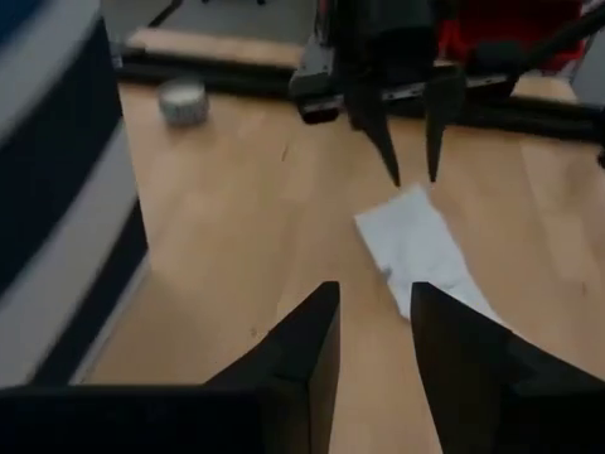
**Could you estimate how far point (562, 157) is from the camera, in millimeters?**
About 502 mm from the camera.

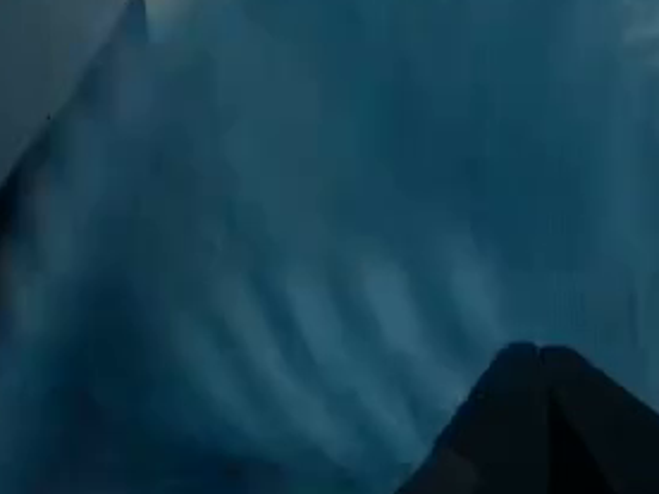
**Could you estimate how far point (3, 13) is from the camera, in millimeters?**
About 295 mm from the camera.

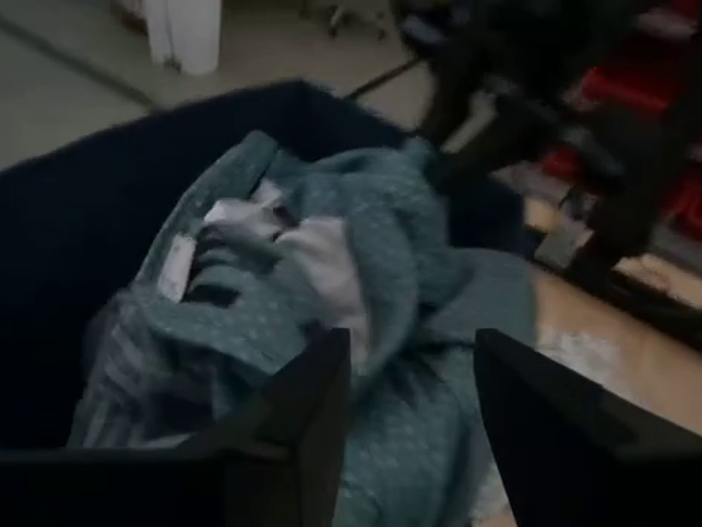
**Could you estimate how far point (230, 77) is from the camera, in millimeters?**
About 2714 mm from the camera.

